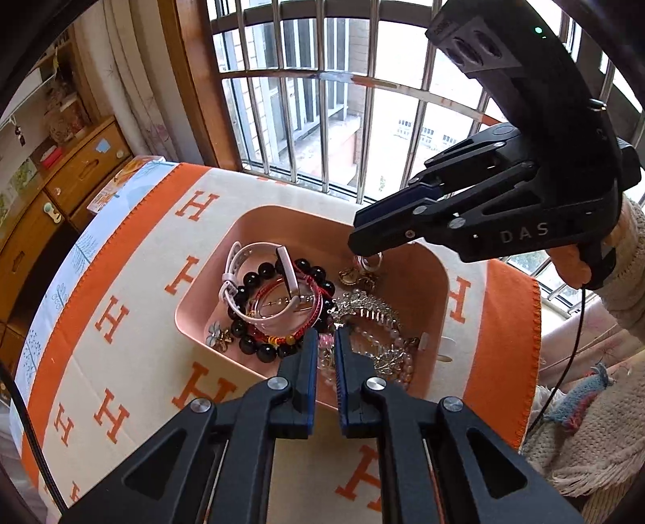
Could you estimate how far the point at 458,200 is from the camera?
0.093m

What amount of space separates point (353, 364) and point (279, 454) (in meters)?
0.118

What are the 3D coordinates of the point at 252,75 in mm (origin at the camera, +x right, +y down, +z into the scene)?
(-185, -529, 488)

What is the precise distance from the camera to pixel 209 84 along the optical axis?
20.76 inches

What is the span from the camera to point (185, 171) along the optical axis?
0.316 metres

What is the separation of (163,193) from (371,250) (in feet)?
1.037

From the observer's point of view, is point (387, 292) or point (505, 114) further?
point (387, 292)

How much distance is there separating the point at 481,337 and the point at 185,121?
93.0 cm

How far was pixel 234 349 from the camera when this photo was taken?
182mm

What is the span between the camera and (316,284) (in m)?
0.192

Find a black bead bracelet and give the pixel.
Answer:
(258,346)

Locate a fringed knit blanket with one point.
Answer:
[577, 443]

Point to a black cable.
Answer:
(577, 342)

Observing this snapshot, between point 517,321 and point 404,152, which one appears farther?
point 404,152

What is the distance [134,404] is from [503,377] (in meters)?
0.335

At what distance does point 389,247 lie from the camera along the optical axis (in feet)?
0.423

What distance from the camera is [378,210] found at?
0.148 meters

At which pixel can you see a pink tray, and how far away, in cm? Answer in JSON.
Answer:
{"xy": [202, 290], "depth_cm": 17.9}

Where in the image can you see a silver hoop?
[372, 261]

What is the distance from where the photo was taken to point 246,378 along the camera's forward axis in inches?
6.88

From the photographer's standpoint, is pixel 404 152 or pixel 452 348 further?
pixel 404 152

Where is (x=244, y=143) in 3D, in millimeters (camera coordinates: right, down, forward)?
(-281, -474, 785)

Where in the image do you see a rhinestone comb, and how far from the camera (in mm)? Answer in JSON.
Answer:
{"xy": [363, 306], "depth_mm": 188}
